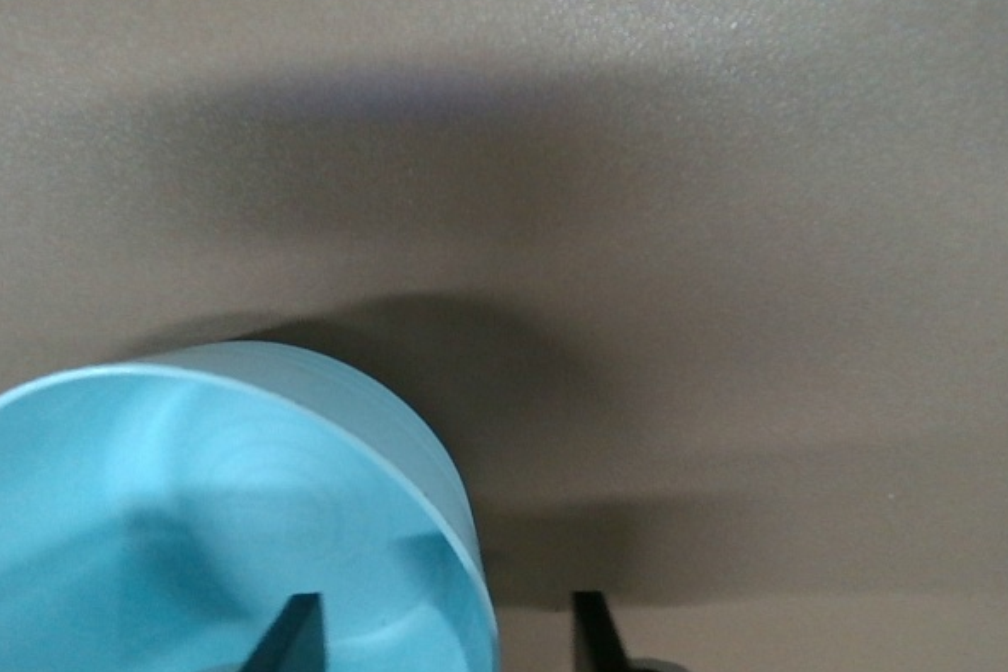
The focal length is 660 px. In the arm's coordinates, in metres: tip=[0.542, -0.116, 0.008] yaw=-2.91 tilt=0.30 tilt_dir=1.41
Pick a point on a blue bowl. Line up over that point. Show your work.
Blue bowl: at (147, 553)
Going straight down, the gripper lands at: (448, 621)
Error right in the picture ≈ -0.080 m
Error up in the picture ≈ 0.012 m
Picture right, in the arm's axes = (cos(yaw), sin(yaw)) = (cos(-2.91), sin(-2.91)) = (-0.973, -0.230)
Picture up, in the arm's axes = (-sin(yaw), cos(yaw)) = (0.230, -0.973)
Move = error right * picture right + error up * picture up = -0.080 * (-0.973, -0.230) + 0.012 * (0.230, -0.973) = (0.081, 0.007) m
Goal = tip + move = (0.542, -0.116) + (0.081, 0.007) = (0.623, -0.109) m
Distance to move = sqrt(0.081^2 + 0.007^2) = 0.081 m
Lined up before moving (within 0.02 m)? 0.081 >= 0.02, so no
